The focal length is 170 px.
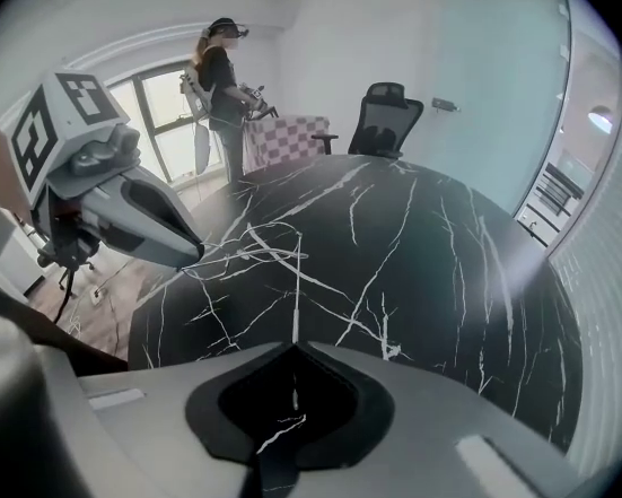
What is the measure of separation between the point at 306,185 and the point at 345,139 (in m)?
1.882

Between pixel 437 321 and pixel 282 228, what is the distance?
225 millimetres

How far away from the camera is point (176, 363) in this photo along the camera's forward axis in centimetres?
11.0

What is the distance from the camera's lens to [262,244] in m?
0.222

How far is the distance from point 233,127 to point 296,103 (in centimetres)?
148.1

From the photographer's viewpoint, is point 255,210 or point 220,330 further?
point 255,210

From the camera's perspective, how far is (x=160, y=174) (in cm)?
197.8

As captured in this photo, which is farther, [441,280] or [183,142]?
[183,142]

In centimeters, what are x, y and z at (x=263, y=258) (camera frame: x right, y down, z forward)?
(-5.9, 1.1, 20.4)

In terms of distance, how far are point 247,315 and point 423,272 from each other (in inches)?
8.22

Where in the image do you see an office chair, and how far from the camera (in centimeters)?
(391,113), 106.5 centimeters

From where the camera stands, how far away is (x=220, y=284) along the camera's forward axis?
17.6cm

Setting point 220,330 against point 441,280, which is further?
point 441,280

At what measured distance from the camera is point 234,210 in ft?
0.940

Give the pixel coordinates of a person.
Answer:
(220, 73)

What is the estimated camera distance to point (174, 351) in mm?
117

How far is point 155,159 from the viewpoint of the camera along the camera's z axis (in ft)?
5.947

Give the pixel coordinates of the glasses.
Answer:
[296, 295]

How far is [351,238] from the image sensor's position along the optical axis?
229 millimetres

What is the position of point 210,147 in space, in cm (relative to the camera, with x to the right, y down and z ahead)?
(-90.5, -94.9, 127.1)
